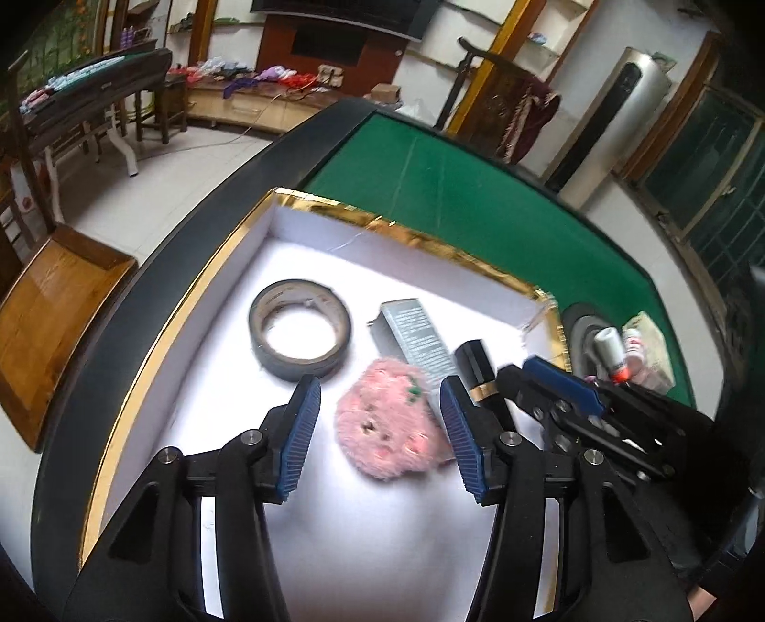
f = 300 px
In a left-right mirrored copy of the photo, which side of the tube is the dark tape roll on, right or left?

Right

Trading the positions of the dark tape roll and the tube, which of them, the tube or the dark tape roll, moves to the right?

The dark tape roll

